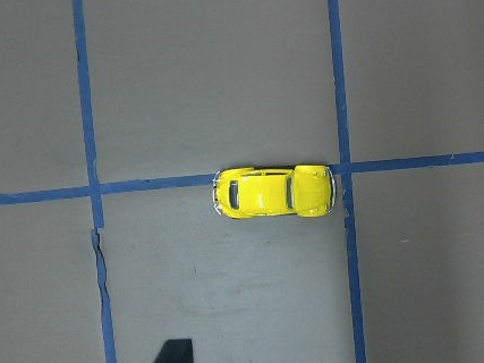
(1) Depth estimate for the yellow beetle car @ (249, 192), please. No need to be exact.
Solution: 18 inches
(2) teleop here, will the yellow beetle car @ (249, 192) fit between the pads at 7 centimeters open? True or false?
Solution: true
